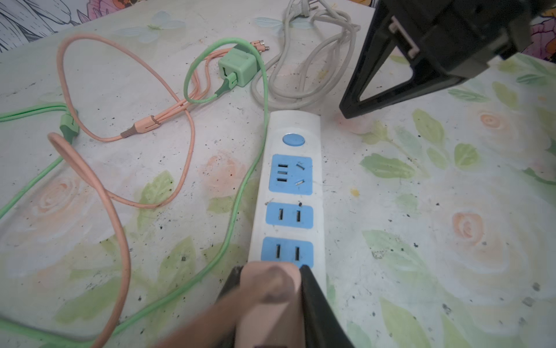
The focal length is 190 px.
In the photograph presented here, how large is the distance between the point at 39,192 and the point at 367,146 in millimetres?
326

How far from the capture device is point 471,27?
0.266 feet

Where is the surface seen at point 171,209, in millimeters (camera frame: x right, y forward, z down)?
(-89, 174, 35)

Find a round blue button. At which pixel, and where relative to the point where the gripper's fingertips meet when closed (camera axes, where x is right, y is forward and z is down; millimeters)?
(294,140), offset (21, 81, -73)

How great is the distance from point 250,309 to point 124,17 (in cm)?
51.7

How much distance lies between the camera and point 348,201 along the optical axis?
7.03 inches

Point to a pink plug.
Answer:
[270,295]

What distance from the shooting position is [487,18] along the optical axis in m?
0.077

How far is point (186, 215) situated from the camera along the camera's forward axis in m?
0.172

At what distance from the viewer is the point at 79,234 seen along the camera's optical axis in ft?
0.535

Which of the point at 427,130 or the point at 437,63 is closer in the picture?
the point at 437,63

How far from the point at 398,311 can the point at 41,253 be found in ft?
0.900

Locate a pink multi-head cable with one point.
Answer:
[144, 123]

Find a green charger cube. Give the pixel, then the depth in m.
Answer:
(237, 65), 0.247 m

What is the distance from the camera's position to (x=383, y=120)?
0.764 feet

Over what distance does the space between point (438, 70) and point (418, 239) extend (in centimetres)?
12.8

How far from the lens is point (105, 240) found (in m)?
0.160

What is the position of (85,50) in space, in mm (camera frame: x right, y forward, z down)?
(-298, 314, -176)

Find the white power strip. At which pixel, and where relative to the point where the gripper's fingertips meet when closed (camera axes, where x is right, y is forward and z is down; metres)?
(289, 197), offset (0.014, 0.052, -0.030)

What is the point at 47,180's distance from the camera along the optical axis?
19.0 cm

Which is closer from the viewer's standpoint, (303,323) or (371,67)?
(303,323)

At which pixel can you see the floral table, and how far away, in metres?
[421,211], 0.175 metres

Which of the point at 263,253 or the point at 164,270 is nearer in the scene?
the point at 263,253
